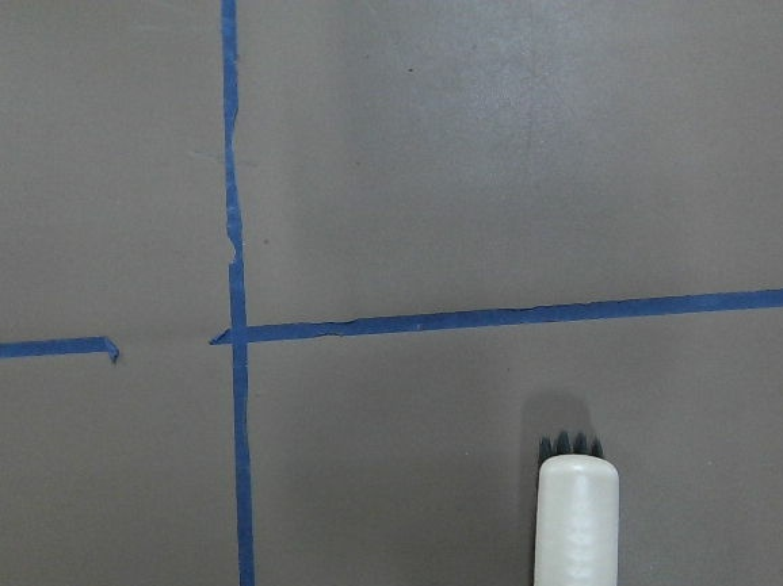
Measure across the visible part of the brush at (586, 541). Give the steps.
Real size ≈ 4.0 cm
Opposite edges: (535, 540), (616, 542)
Apparent size = √((616 - 535)² + (542 - 540)²) = 81 px
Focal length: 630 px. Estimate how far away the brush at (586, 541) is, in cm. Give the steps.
Distance from the camera = focal length × real size / apparent size = 630 × 4.0 / 81 = 31.1 cm
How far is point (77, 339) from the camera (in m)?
0.403
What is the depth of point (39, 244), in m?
0.409
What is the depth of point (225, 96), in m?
0.398
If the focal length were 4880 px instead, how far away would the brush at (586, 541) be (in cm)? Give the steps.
Distance from the camera = focal length × real size / apparent size = 4880 × 4.0 / 81 = 241.0 cm
